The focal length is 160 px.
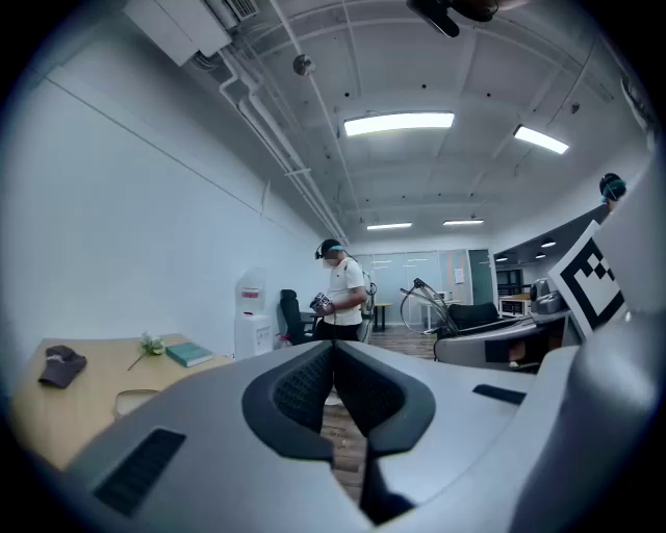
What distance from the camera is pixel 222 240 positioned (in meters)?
1.532

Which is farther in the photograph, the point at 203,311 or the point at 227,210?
the point at 227,210

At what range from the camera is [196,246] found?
4.044ft

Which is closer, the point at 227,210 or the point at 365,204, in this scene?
the point at 227,210

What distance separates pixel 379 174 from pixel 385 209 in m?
1.368

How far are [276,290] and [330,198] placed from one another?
114.84 inches

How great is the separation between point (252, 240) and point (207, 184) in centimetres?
89.4

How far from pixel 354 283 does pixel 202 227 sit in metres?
1.613

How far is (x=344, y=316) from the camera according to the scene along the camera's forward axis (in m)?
1.454

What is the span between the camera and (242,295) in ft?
5.488

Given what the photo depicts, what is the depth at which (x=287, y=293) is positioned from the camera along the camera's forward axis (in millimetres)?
2575

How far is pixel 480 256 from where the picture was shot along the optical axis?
405.6 cm

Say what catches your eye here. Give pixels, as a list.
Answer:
- case [132, 400]

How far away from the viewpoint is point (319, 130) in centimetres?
242.3

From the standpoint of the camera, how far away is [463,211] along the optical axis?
419.8 cm

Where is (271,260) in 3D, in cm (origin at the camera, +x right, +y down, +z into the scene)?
(-97.5, -6.3, 234.4)

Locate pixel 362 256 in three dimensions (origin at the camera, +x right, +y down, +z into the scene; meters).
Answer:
(0.975, -0.282, 5.317)
